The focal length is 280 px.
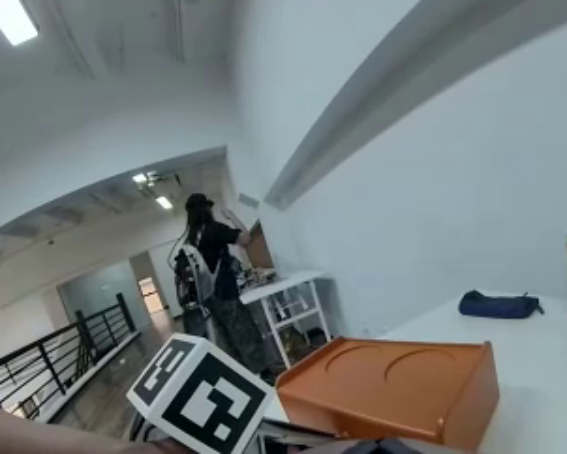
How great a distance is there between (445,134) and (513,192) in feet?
0.957

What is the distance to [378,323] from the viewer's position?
4.943ft

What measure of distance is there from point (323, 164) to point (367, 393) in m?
1.560

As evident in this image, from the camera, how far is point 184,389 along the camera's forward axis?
174mm

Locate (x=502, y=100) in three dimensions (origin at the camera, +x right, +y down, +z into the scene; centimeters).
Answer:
(50.3, -35.4, 57.1)

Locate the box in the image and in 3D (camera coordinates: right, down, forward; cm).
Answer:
(395, 385), at (10.7, 16.1, 24.4)

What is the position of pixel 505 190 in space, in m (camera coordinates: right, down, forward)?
(0.558, -0.128, 0.604)

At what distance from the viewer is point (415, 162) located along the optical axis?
945 mm

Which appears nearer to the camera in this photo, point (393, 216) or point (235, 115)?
point (393, 216)

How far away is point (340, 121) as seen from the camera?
133.9 centimetres

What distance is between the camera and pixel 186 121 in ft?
9.766

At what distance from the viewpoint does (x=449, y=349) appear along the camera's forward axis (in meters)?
0.262

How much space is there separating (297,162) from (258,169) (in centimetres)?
85.9

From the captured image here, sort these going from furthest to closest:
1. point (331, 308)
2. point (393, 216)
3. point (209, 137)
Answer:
point (209, 137) > point (331, 308) > point (393, 216)

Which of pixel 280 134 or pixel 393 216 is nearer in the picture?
pixel 393 216

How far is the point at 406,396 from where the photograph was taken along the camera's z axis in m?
0.217

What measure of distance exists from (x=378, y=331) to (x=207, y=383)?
1.561 m

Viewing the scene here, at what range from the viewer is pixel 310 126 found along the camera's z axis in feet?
4.409
